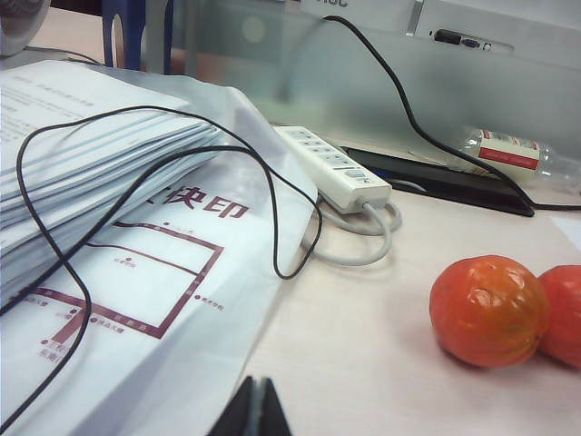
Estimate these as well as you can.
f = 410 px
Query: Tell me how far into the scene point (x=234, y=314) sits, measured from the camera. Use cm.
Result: 28.6 cm
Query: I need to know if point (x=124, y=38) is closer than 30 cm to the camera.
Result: no
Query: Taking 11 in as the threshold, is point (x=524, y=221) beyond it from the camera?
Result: yes
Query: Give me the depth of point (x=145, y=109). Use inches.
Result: 15.5 in
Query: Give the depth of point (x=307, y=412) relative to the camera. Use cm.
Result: 25.0 cm
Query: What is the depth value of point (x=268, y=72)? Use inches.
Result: 24.9 in
